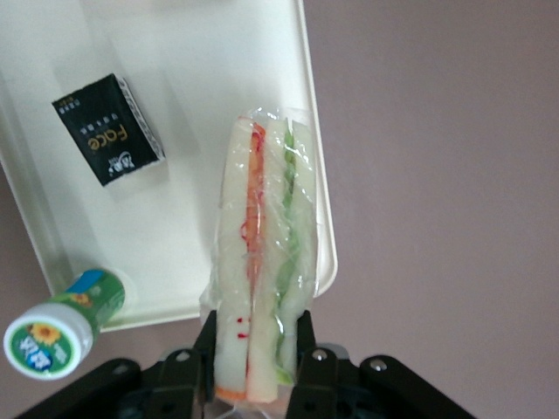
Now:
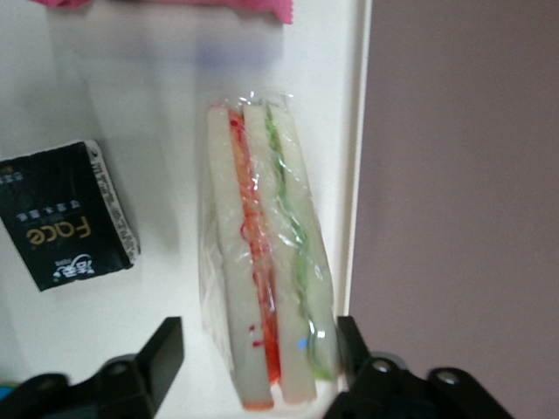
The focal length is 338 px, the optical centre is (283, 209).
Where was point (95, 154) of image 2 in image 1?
[123, 84]
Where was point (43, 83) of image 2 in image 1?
[83, 44]
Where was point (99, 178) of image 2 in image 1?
[127, 99]
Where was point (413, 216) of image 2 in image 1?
[368, 100]
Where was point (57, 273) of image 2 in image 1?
[110, 169]
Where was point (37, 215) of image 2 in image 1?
[92, 128]
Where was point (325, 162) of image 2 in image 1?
[287, 67]
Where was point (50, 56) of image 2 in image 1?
[84, 24]
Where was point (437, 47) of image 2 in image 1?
out of view
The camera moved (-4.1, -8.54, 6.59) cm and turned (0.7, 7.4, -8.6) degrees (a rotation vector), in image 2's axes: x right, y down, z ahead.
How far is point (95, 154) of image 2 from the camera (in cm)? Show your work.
Same point in image 1: (123, 84)
Lens distortion: small
Without the rotation = (123, 84) rotated by (-0.7, -7.4, 8.6) degrees = (89, 53)
Parallax in y = 53 - 154 = -101 px
Pixels from centre = 53 - 209 = -156 px
Depth = (focal length * move down - pixels from centre * move ahead) / parallax = (338 * (-8.54) - (-156) * 6.59) / (-101) = (-2886.52 - (-1028.04)) / (-101) = -1858.48 / (-101) = 18.4 cm
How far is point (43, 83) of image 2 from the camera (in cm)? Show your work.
Same point in image 1: (83, 44)
Lens distortion: small
Without the rotation = (83, 44) rotated by (-0.7, -7.4, 8.6) degrees = (51, 2)
Parallax in y = 2 - 83 = -81 px
Pixels from centre = 2 - 209 = -207 px
Depth = (focal length * move down - pixels from centre * move ahead) / parallax = (338 * (-8.54) - (-207) * 6.59) / (-81) = (-2886.52 - (-1364.13)) / (-81) = -1522.39 / (-81) = 18.8 cm
